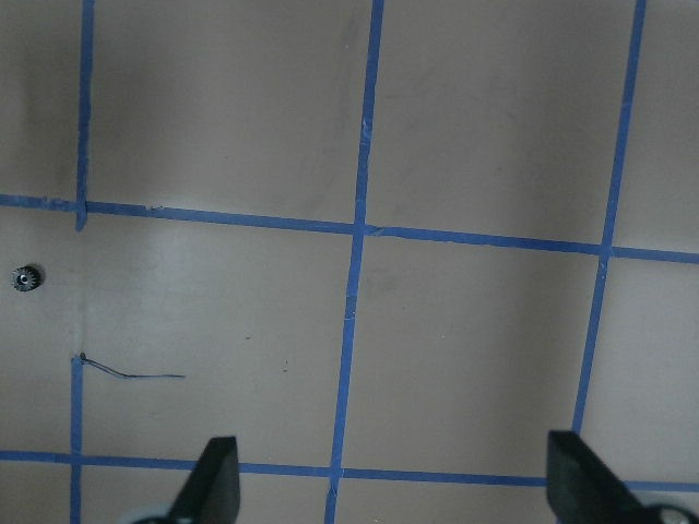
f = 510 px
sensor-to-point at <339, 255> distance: 47.0 cm
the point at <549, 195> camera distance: 47.5 cm
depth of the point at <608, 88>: 46.5 cm
